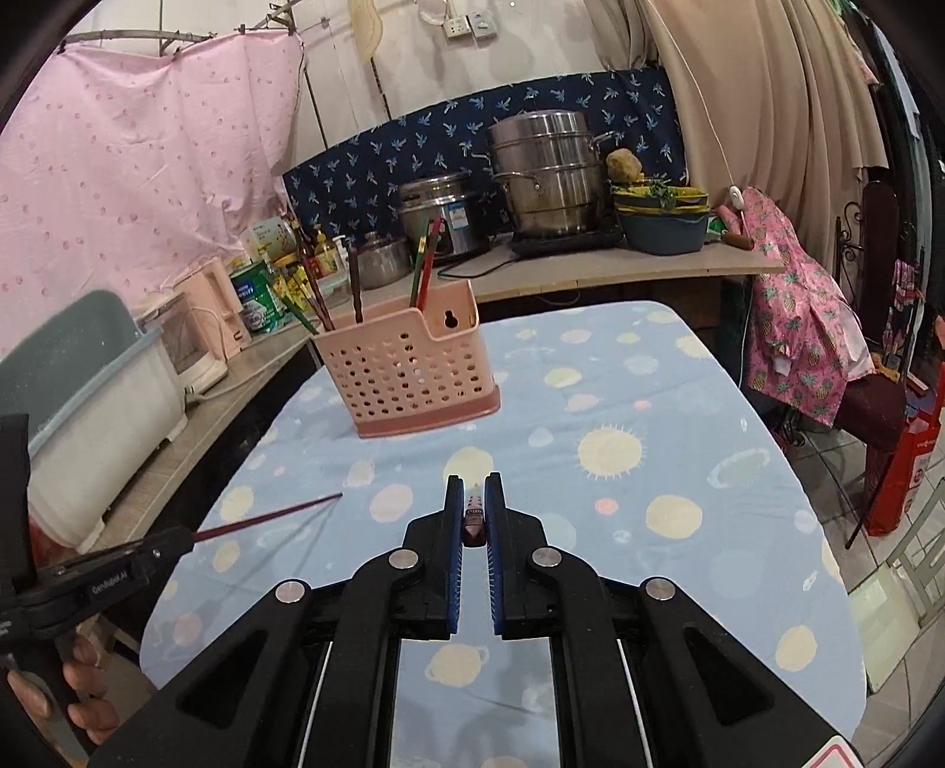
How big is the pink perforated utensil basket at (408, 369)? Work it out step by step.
Real span ≈ 16.1 cm
Opposite edges: (388, 300), (425, 429)
Span in the image = √((425 - 388)² + (429 - 300)²) = 134 px
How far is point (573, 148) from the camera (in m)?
0.690
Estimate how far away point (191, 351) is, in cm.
71.9
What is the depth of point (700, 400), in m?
0.344
